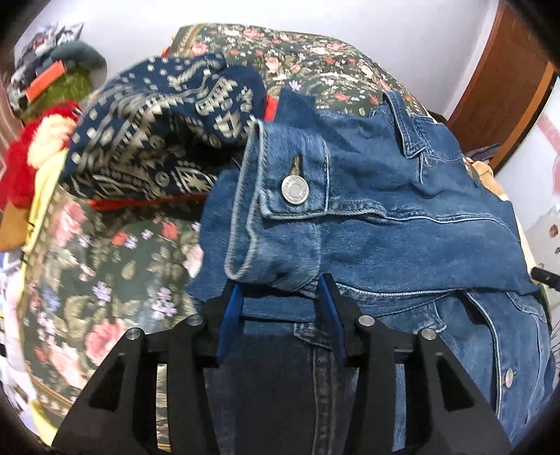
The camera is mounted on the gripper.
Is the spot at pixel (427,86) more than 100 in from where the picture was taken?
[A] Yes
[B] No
[B]
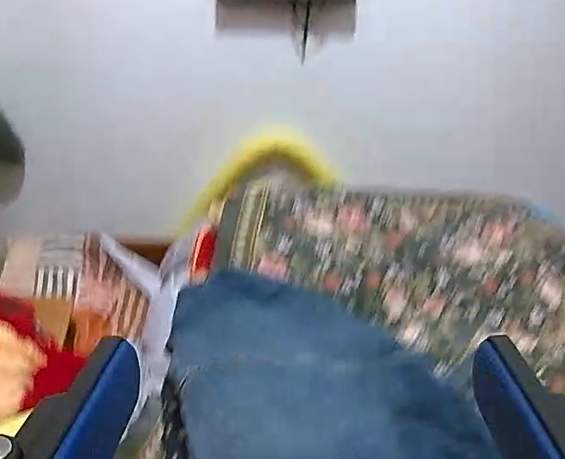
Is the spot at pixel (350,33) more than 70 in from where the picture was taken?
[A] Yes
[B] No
[B]
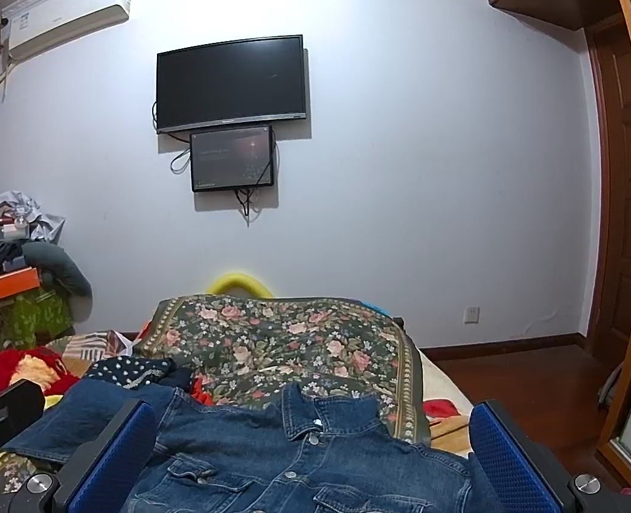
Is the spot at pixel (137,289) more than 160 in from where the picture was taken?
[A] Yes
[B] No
[B]
